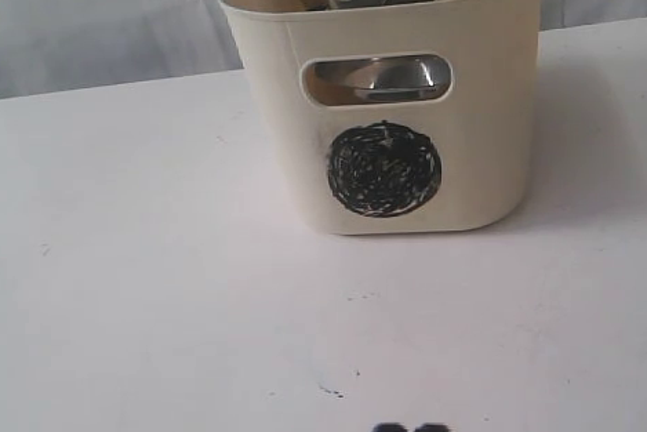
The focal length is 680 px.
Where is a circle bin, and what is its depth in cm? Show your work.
Position in the image: (493, 130)
Edge pixels: (266, 113), (533, 113)
Apparent span = 533 - 266 = 267 px
True span ≈ 15.3 cm
Depth = focal length · true span / apparent span = 680 · 15.3 / 267 = 39.0 cm
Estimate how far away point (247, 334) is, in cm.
37.4
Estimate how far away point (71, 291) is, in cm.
42.4
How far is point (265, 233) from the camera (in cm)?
45.2
